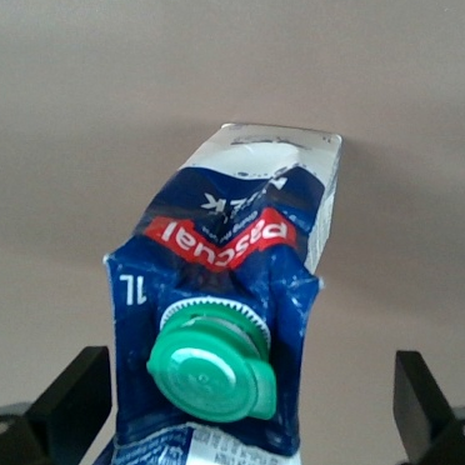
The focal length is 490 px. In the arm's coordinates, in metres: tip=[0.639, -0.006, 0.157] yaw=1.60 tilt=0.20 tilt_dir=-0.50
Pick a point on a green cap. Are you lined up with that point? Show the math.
Green cap: pixel (206, 364)
Spot straight below the gripper: (257, 361)
Error right in the image: about -0.006 m
Error up in the image: about 0.028 m
Image right, in the arm's axes = (cos(yaw), sin(yaw)) = (cos(1.60), sin(1.60)) = (-0.029, 1.000)
Image up, in the arm's axes = (-sin(yaw), cos(yaw)) = (-1.000, -0.029)
Move = error right * image right + error up * image up = -0.006 * (-0.029, 1.000) + 0.028 * (-1.000, -0.029) = (-0.028, -0.007) m
Target = tip + move = (0.639, -0.006) + (-0.028, -0.007) = (0.611, -0.013) m
Distance to move = sqrt((-0.028)^2 + (-0.007)^2) = 0.029 m
Lined up (within 0.02 m)? 0.029 >= 0.02, so no
